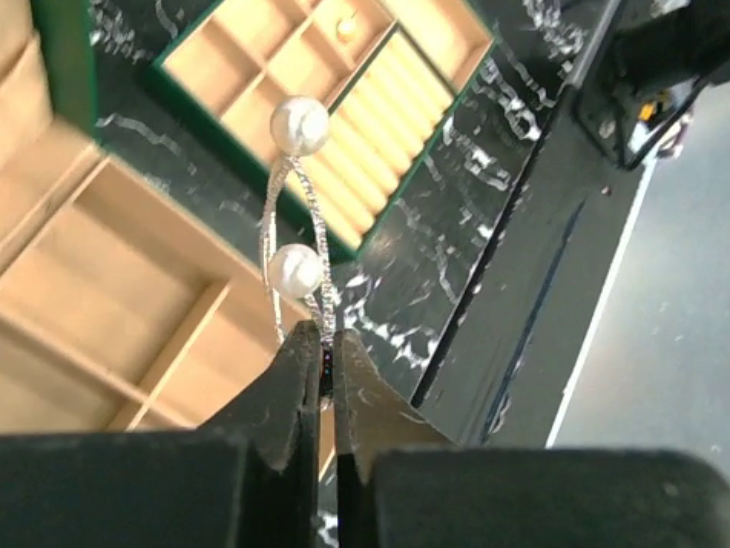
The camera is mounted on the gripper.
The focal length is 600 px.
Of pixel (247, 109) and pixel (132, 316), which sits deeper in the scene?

Pixel (247, 109).

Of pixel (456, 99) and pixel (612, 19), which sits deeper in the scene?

Pixel (612, 19).

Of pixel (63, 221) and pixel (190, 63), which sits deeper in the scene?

Pixel (190, 63).

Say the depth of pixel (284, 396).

Approx. 9.3 cm.

